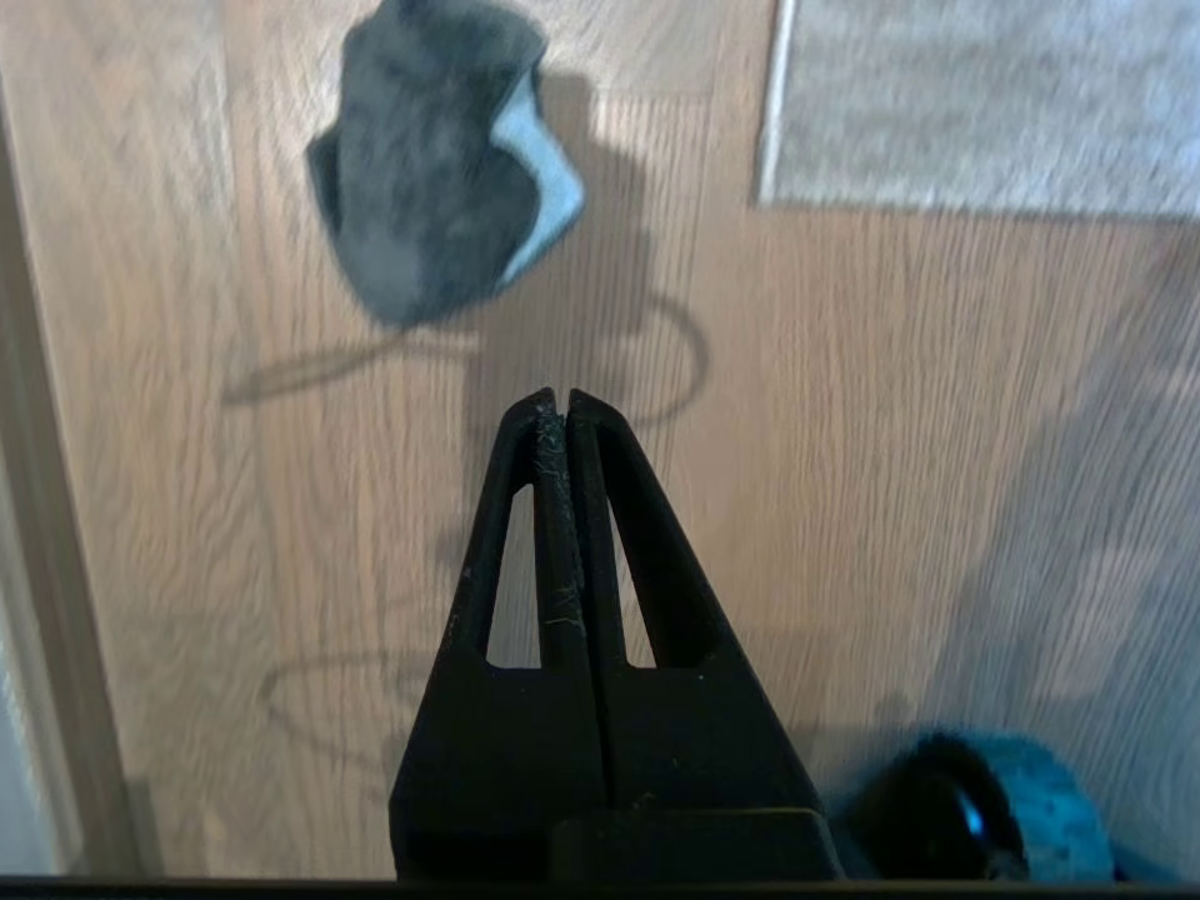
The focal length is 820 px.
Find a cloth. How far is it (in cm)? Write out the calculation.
Position in the image: (441, 164)
Edges: (313, 184), (547, 127)
Size in the image = sqrt((547 - 313)**2 + (184 - 127)**2) = 241 px
Real size ~ 12.6 cm
Depth = focal length * real size / size in the image = 820 * 12.6 / 241 = 42.9 cm
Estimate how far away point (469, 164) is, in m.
0.41
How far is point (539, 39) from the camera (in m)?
0.40
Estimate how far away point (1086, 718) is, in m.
0.58
